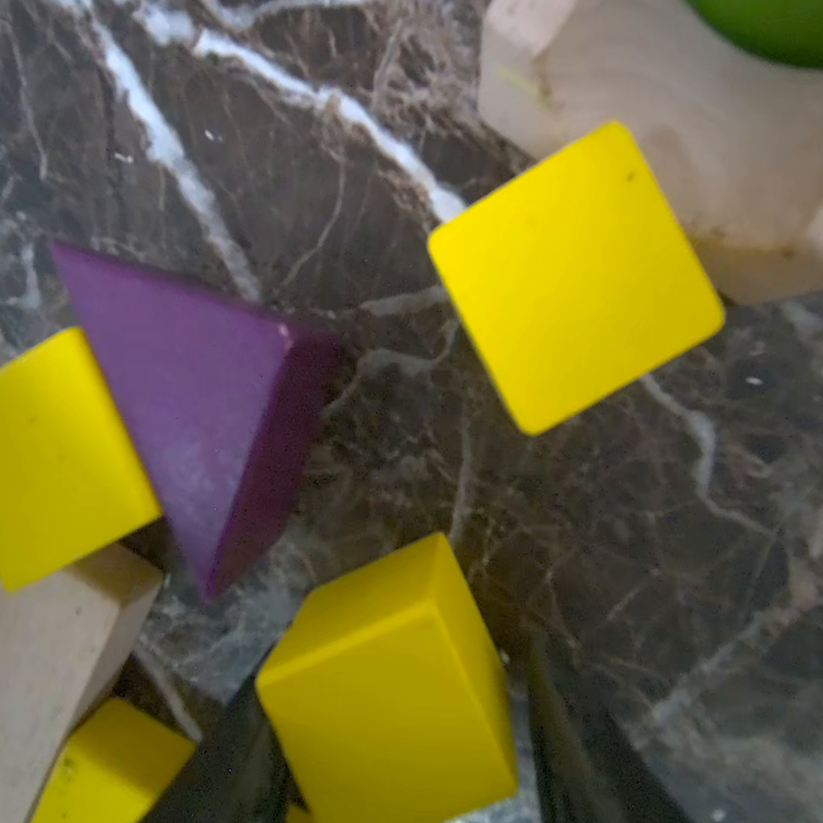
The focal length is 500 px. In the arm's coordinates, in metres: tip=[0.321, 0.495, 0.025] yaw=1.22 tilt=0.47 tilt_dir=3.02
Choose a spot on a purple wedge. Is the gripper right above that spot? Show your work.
Purple wedge: at (194, 410)
Spot straight below the gripper: (413, 667)
Offset right in the image ~ -0.030 m
Offset up in the image ~ 0.047 m
Image right, in the arm's axes = (cos(yaw), sin(yaw)) = (cos(1.22), sin(1.22)) = (0.344, 0.939)
Image up, in the arm's axes = (-sin(yaw), cos(yaw)) = (-0.939, 0.344)
Move = offset right * image right + offset up * image up = -0.030 * (0.344, 0.939) + 0.047 * (-0.939, 0.344) = (-0.054, -0.012) m
Goal = tip + move = (0.321, 0.495) + (-0.054, -0.012) = (0.267, 0.483) m
Distance to move = sqrt((-0.054)**2 + (-0.012)**2) = 0.055 m
Lined up (within 0.02 m)? 0.055 >= 0.02, so no
